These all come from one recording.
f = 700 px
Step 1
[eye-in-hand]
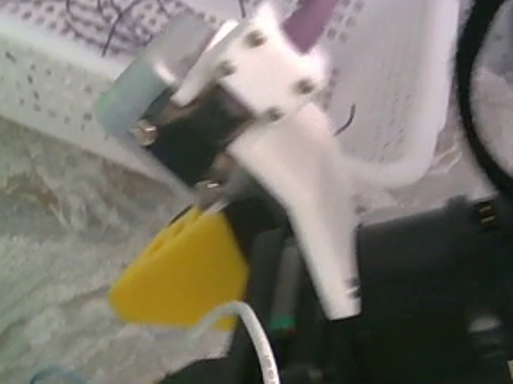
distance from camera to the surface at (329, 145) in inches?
7.0
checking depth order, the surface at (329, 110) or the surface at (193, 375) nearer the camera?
surface at (193, 375)
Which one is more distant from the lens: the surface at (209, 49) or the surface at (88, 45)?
surface at (88, 45)
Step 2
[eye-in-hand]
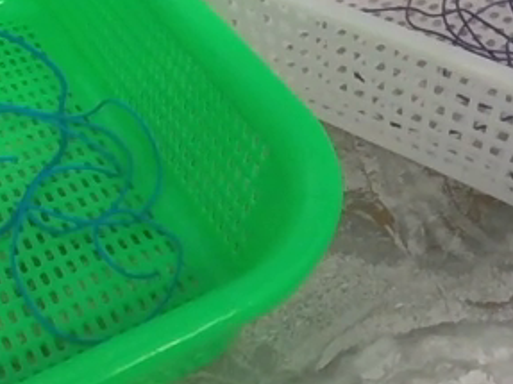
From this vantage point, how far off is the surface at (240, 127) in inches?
11.4
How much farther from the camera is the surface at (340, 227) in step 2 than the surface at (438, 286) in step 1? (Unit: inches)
7.4
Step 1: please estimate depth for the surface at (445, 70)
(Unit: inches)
16.3
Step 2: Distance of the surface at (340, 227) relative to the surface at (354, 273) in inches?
1.1
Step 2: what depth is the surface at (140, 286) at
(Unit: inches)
12.9
